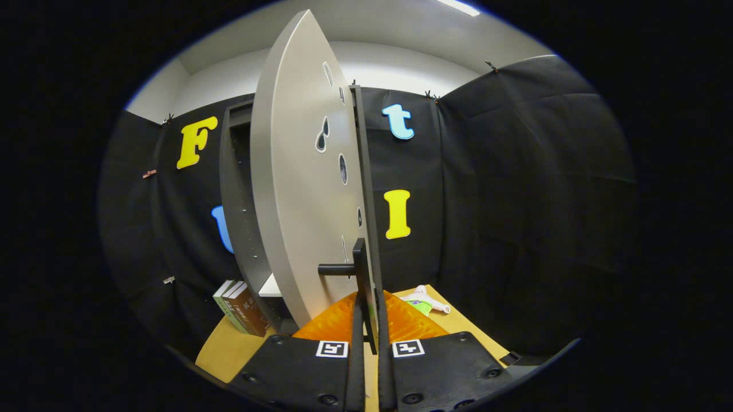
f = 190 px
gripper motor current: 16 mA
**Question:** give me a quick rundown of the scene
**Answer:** A fisheye view shows a pale cabinet door standing open in front of the gripper, with black curtains behind it. Yellow and blue letters hang on the curtains. There are books on a wooden surface at the left and a white and green item at the right.

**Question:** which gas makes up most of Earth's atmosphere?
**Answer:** Nitrogen

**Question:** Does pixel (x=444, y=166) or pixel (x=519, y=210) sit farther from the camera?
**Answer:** Pixel (x=444, y=166)

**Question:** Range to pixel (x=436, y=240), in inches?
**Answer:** 41.8 inches

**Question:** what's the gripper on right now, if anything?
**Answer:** The black bar handle on the pale door is between its fingers.

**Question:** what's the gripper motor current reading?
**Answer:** 16 mA

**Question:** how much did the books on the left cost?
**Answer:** Can't tell from the photo.

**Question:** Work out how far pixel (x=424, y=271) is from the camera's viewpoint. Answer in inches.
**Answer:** 42.7 inches

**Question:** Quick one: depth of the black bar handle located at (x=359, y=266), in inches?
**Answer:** 4.2 inches

